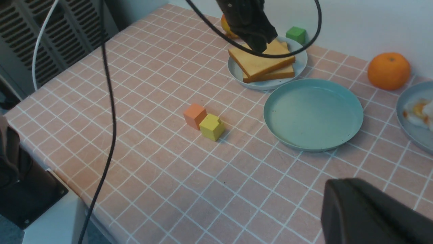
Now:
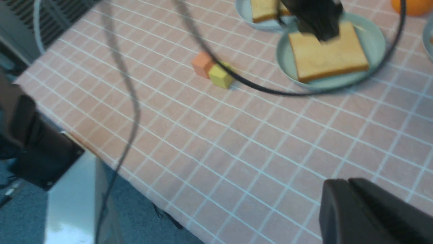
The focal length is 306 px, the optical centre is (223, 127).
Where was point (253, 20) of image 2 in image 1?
[244, 80]
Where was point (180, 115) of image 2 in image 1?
[168, 163]
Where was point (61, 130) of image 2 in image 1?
[46, 167]
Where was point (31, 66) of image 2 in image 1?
[23, 101]
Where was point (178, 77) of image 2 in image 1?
[169, 126]
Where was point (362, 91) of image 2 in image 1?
[342, 156]
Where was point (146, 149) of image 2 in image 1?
[130, 195]
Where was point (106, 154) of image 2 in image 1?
[89, 196]
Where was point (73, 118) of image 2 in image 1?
[59, 157]
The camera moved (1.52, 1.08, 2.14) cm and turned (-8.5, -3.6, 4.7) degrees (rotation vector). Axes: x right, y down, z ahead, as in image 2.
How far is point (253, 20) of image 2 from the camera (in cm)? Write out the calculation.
In image 1: (244, 80)
Lens distortion: small
Corrected for the turn = (244, 80) rotated by (8.5, 3.6, -4.7) degrees = (259, 29)
Disparity in y = 29 − 20 = 9 px, too small to triangulate
Depth ≈ 65.9 cm
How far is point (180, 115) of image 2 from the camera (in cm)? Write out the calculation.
In image 1: (168, 163)
Lens distortion: small
Corrected for the turn = (168, 163) rotated by (8.5, 3.6, -4.7) degrees = (189, 121)
Disparity in x = 189 − 180 = 9 px, too small to triangulate
Depth ≈ 59.0 cm
